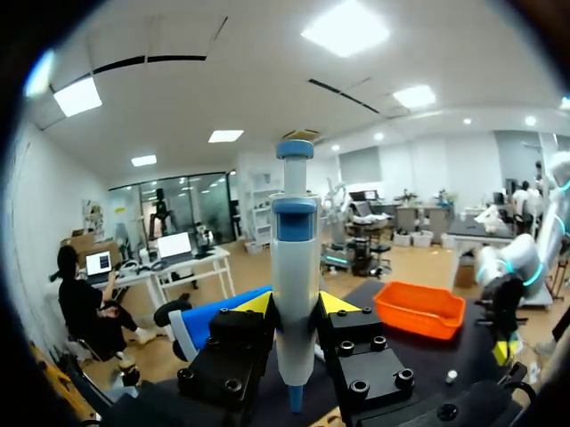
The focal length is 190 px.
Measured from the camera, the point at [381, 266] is 9 feet away.
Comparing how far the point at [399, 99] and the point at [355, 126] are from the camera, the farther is the point at [355, 126].
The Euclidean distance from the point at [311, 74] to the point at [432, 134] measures 13 feet.
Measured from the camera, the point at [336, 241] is 10 feet away.
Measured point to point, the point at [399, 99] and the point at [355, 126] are 5 feet apart.
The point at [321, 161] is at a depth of 20 feet.
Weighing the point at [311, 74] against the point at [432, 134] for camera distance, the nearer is the point at [311, 74].
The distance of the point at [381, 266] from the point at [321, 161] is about 14 feet.
